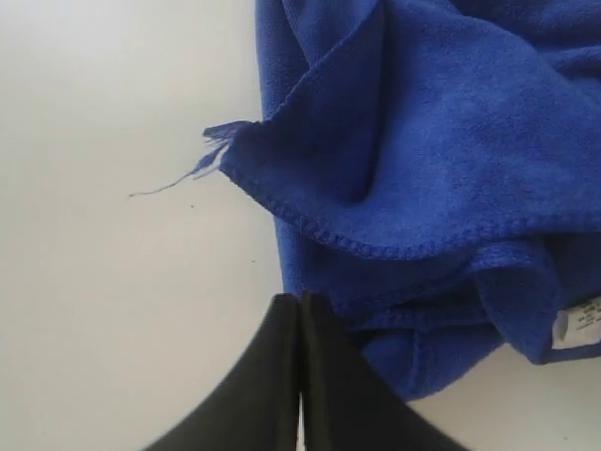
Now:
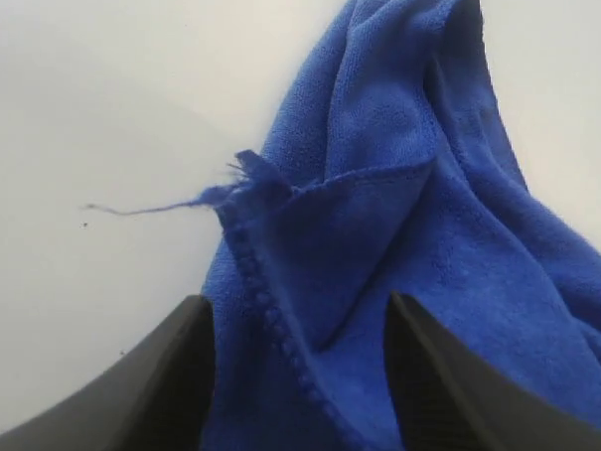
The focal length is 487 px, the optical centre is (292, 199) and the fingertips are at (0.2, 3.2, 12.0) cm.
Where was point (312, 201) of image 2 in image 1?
[284, 118]
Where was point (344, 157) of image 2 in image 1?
[316, 53]
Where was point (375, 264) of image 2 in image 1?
[375, 119]
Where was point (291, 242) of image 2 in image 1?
[288, 152]
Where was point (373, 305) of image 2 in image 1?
[389, 146]
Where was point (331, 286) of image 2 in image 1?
[343, 157]
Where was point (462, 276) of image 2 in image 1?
[440, 87]
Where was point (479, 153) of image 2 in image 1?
out of view
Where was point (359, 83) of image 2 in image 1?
out of view
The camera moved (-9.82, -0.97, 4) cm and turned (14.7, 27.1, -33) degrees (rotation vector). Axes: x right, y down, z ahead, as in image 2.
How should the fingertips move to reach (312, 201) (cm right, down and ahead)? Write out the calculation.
Same point in image 1: (284, 118)
Lens distortion: small
Corrected for the turn = (284, 118) rotated by (-14.7, -27.1, 33) degrees = (63, 176)
Disparity in x = 63 - 312 = -249 px
Pixels from centre = 63 - 292 = -229 px
Depth = (focal length * move right - pixels from centre * move ahead) / disparity = (487 * (-9.82) - (-229) * 4) / (-249) = (-4782.34 - (-916)) / (-249) = -3866.34 / (-249) = 15.5 cm
Right of the camera = (x - centre x) * depth / focal length = (312 - 292) * 15.5 / 487 = 0.6 cm
Down from the camera = (y - centre y) * depth / focal length = (201 - 199) * 15.5 / 487 = 0.1 cm
Offset = (right, down, depth) - fingertips = (0.6, 0.1, 15.5) - (0.2, 3.2, 12.0) = (0.4, -3.1, 3.5) cm
Between the fingers? no
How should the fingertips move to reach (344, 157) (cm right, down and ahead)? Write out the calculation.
Same point in image 1: (316, 53)
Lens distortion: small
Corrected for the turn = (316, 53) rotated by (-14.7, -27.1, 33) degrees = (134, 143)
Disparity in x = 134 - 344 = -210 px
Pixels from centre = 134 - 292 = -158 px
Depth = (focal length * move right - pixels from centre * move ahead) / disparity = (487 * (-9.82) - (-158) * 4) / (-210) = (-4782.34 - (-632)) / (-210) = -4150.34 / (-210) = 19.8 cm
Right of the camera = (x - centre x) * depth / focal length = (344 - 292) * 19.8 / 487 = 2.1 cm
Down from the camera = (y - centre y) * depth / focal length = (157 - 199) * 19.8 / 487 = -1.7 cm
Offset = (right, down, depth) - fingertips = (2.1, -1.7, 19.8) - (0.2, 3.2, 12.0) = (1.9, -4.9, 7.8) cm
Between the fingers? no
